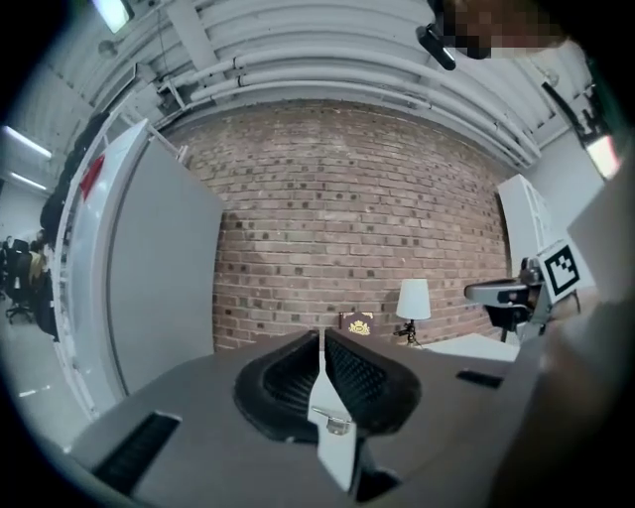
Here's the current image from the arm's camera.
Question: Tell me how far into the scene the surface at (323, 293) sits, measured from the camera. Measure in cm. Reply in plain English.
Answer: Estimated at 71.4 cm.

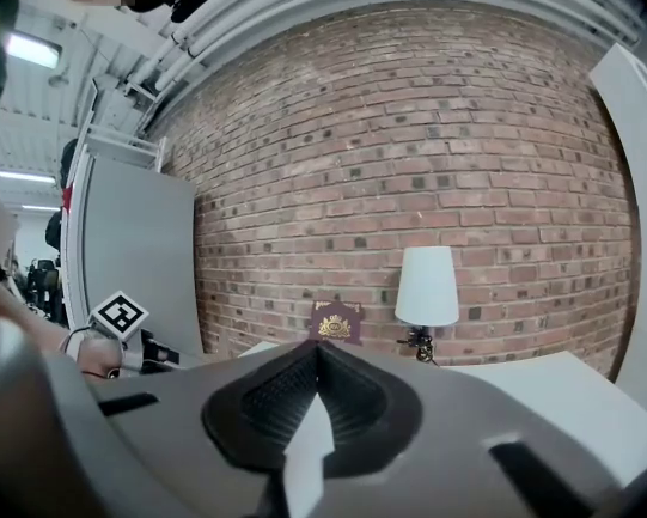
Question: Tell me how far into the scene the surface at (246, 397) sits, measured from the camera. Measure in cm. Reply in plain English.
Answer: Estimated at 5.3 cm.

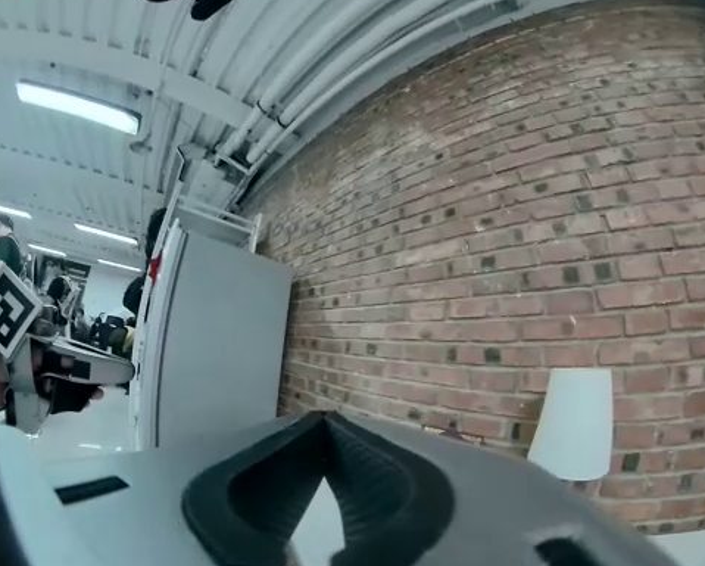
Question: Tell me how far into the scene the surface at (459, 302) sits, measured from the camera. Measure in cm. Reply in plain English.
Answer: Estimated at 57.3 cm.

